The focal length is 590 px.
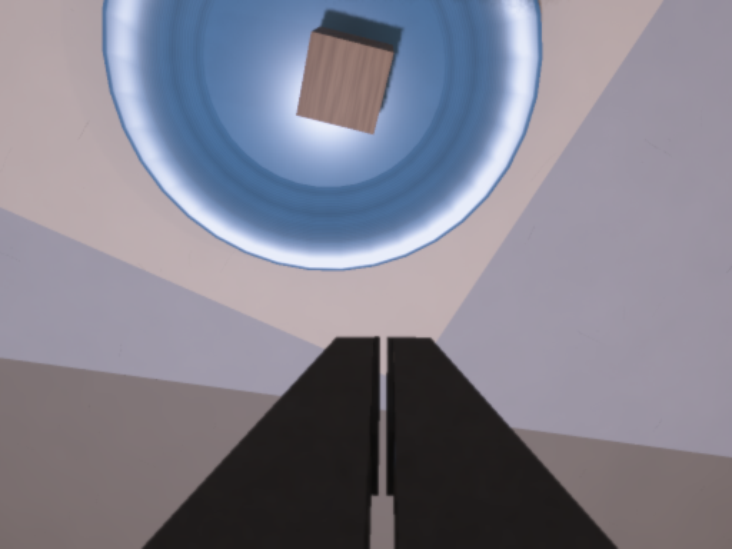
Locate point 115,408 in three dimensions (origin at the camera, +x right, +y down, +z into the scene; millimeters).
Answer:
(-554, 295, 1296)

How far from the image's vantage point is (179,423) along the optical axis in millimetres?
1310

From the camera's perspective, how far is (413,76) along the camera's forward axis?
0.377 m

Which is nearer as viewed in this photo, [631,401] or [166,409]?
[631,401]

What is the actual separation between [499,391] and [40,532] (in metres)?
1.469

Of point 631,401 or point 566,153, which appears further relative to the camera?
point 631,401

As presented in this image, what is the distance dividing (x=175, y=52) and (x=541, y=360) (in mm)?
352

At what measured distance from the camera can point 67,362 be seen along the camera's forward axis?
0.492 meters

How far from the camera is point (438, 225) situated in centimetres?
40.4

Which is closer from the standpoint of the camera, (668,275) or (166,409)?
(668,275)

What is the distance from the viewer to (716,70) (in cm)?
37.4

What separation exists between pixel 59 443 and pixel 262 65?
4.179 feet

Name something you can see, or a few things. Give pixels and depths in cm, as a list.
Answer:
- plate (308,176): 40.9 cm
- cube (343,79): 33.4 cm

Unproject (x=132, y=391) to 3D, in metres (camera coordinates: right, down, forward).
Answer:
(-0.507, 0.253, 1.274)

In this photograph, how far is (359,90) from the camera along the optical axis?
1.105ft

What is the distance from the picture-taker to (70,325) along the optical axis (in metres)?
0.475

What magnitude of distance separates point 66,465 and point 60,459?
20mm

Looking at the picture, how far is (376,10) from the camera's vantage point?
0.361m
